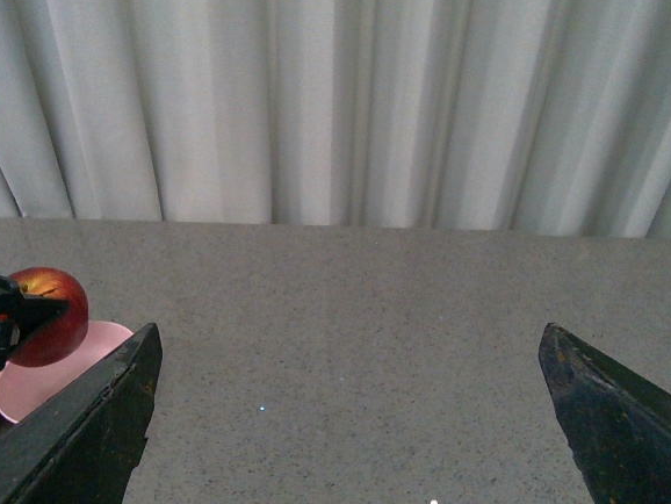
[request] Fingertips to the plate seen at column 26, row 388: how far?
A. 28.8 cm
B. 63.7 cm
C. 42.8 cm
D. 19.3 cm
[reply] C
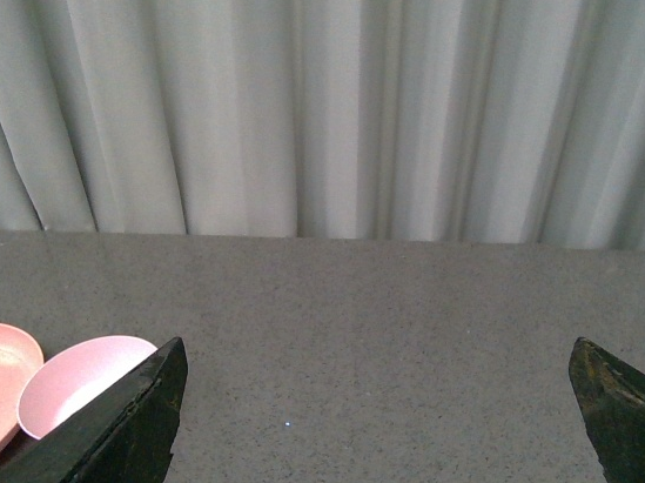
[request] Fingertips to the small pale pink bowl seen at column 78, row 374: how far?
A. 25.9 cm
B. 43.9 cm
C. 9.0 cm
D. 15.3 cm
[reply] B
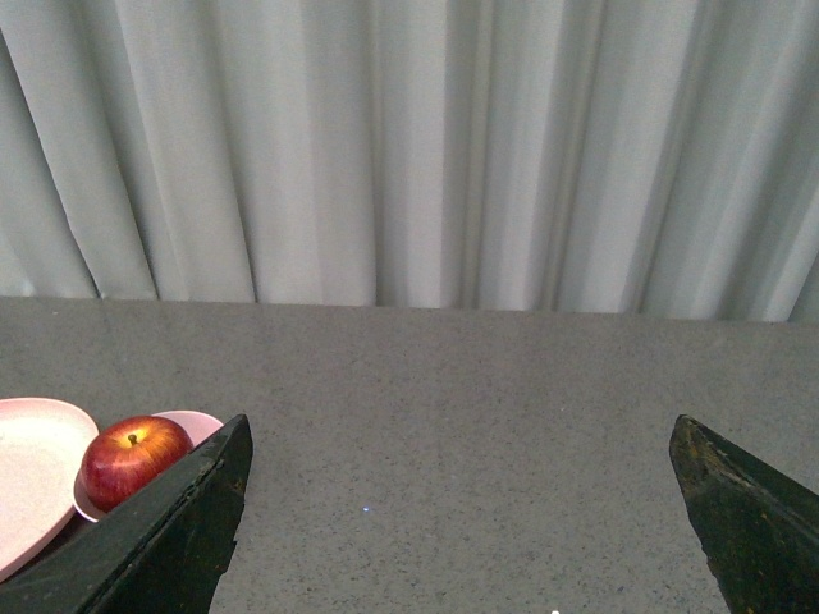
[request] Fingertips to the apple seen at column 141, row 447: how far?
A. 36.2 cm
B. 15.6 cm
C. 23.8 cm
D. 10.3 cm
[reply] A
